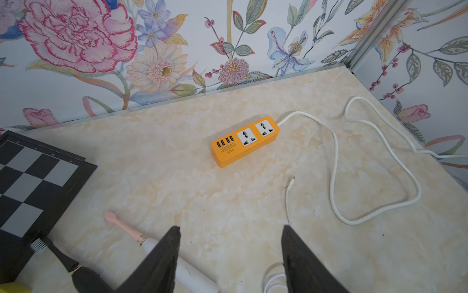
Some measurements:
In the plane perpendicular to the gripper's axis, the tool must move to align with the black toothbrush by 19.9 cm to the left and 17.7 cm down.
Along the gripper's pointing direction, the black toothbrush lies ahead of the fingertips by 5.9 cm.
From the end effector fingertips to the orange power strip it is 25.4 cm.
